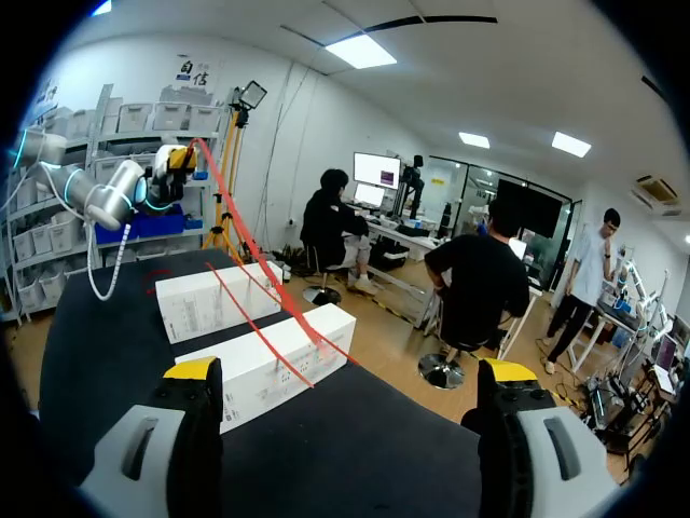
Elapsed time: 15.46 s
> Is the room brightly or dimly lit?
The room is brightly lit by ceiling panel lights.
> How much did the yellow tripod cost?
Can't tell from the photo.
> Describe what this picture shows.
A wide-angle view of a workshop or lab shows a gripper's jaws over a dark table with white boxes and red strips, a robot arm to the left, and three people in the background.
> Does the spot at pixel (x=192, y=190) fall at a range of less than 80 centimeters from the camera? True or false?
false
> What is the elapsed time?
The elapsed time is 15.46 s.
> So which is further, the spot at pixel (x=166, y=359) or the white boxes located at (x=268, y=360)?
the spot at pixel (x=166, y=359)
